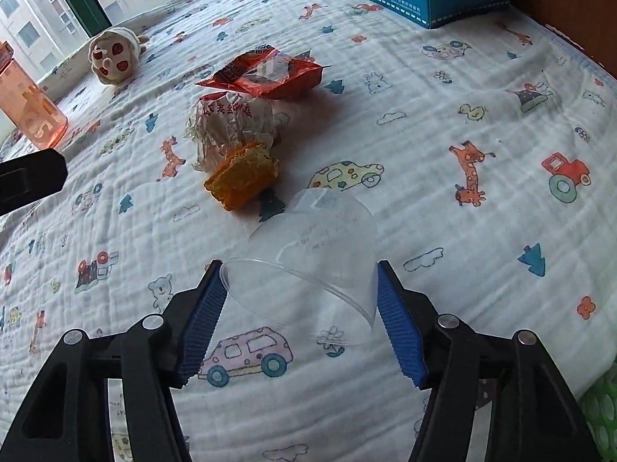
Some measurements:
Q: Tell me if the orange wrapper is wider than 3 inches. (Y/N)
A: N
Q: What is the distance between the camera and the bed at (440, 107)? A rough figure will do. Use a full sentence.
A: The camera sees the bed at a depth of 7 inches.
Q: Is it the red packet or the orange wrapper that's closer to the camera? Use a full sentence.
A: Between the orange wrapper and the red packet, the nearer to the camera turns out to be the orange wrapper.
